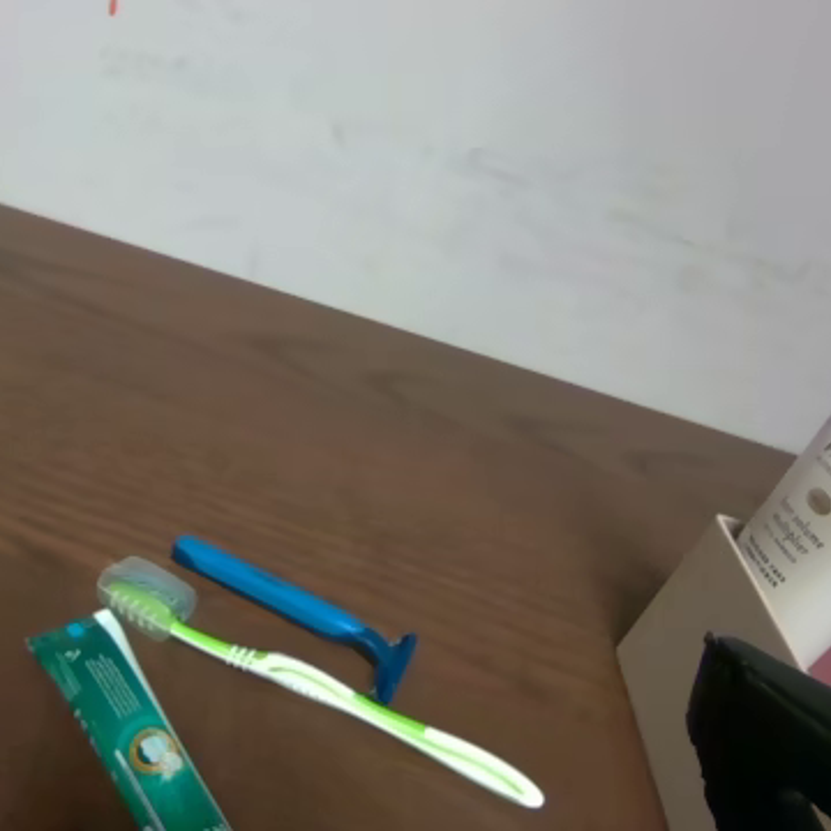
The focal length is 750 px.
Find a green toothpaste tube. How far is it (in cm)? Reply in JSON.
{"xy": [86, 656], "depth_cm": 26.9}
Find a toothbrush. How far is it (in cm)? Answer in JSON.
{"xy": [132, 601], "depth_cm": 29.4}
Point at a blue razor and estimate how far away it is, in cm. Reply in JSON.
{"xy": [204, 557], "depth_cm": 32.7}
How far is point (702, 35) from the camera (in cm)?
49.7
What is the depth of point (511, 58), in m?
0.52
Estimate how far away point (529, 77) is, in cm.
52.0
